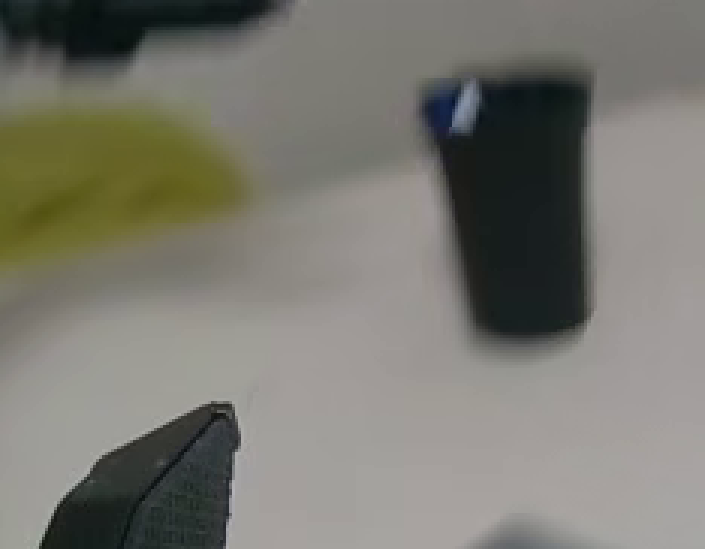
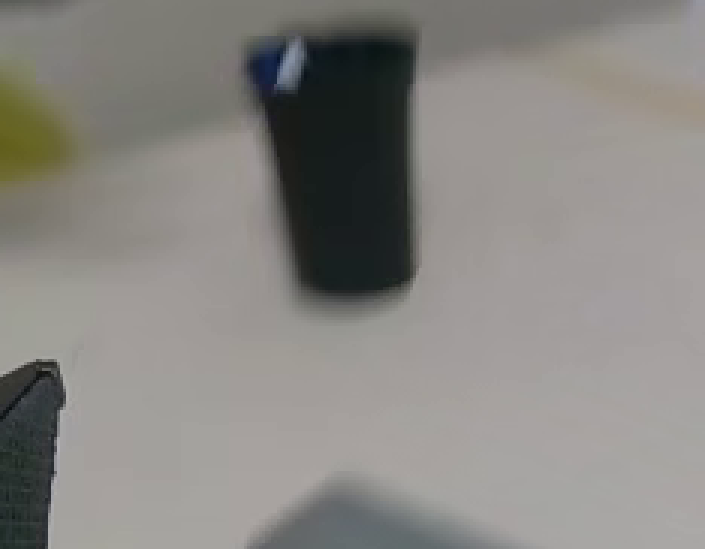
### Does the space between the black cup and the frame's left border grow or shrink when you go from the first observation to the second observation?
Shrink

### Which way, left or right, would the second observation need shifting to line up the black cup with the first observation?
Right

